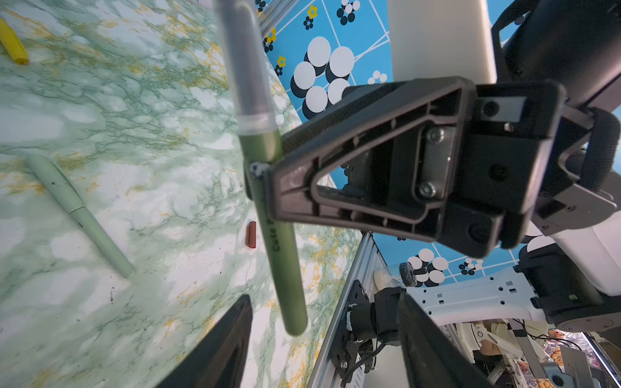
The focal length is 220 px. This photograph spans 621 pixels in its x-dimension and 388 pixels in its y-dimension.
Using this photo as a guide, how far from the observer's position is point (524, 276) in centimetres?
32.9

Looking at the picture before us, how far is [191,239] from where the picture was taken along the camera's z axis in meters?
0.29

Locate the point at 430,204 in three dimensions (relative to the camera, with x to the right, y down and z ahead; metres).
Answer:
(0.043, 0.010, 0.089)

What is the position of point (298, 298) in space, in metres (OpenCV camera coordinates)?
(-0.010, 0.042, 0.082)

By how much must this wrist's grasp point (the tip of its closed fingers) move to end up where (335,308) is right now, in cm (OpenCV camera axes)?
(2.5, 21.1, 37.8)

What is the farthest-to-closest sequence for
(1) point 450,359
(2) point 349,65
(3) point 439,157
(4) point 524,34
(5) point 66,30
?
1. (2) point 349,65
2. (5) point 66,30
3. (4) point 524,34
4. (3) point 439,157
5. (1) point 450,359

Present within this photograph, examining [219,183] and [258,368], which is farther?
[219,183]

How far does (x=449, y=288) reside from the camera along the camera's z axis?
15.44 inches

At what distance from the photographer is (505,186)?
85 mm

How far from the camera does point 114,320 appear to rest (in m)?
0.21

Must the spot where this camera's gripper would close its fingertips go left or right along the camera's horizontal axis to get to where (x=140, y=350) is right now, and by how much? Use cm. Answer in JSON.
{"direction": "left", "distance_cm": 18.1}

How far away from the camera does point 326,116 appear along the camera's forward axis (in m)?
0.08

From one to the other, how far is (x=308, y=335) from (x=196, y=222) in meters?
0.27

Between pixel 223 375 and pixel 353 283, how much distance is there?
534 millimetres

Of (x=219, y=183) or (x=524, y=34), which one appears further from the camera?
(x=219, y=183)

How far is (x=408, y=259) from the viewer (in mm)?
745

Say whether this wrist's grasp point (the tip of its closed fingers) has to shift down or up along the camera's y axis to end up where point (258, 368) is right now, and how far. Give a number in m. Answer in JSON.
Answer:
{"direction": "down", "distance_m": 0.192}

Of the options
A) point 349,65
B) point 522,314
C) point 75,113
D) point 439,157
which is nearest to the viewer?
point 439,157

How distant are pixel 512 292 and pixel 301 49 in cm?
74.0

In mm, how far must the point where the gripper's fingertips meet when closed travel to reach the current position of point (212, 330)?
43

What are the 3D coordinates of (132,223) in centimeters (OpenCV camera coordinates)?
(-21.9, 4.6, 24.7)

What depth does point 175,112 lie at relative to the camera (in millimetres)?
343

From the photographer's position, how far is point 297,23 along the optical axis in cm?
66.9

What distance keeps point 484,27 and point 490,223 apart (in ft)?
0.24

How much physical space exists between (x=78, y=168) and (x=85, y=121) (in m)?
0.06

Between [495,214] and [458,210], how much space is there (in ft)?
0.04

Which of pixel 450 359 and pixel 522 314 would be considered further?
pixel 522 314
